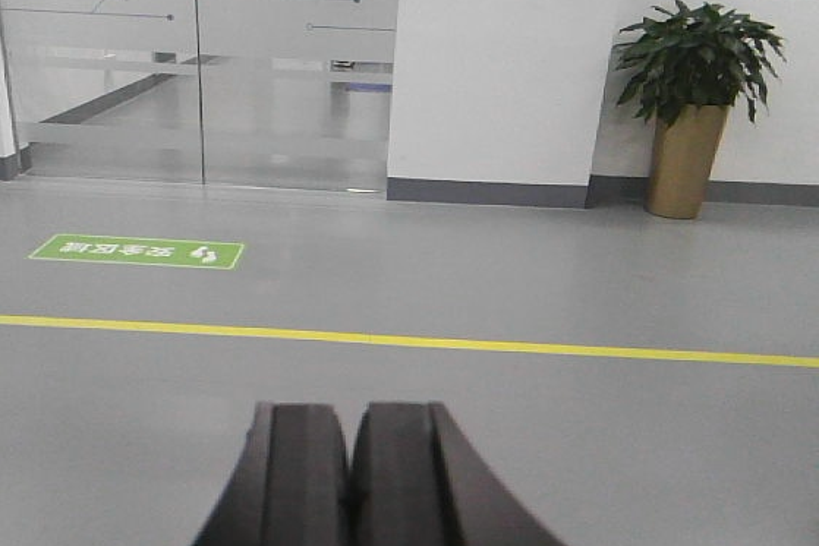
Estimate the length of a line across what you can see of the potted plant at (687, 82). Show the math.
Actual size: about 75.3 cm
Endpoints: (652, 166), (720, 4)
Apparent size = sqrt((720 - 652)^2 + (166 - 4)^2) = 176 px
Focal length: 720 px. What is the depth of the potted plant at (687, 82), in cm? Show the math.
Distance from the camera = focal length * actual size / apparent size = 720 * 75.3 / 176 = 308.0 cm
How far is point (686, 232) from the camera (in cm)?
320.6
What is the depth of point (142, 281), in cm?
248.6
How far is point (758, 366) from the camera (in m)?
2.08
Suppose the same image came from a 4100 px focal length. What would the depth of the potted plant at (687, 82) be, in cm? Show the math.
Distance from the camera = focal length * actual size / apparent size = 4100 * 75.3 / 176 = 1754.1 cm
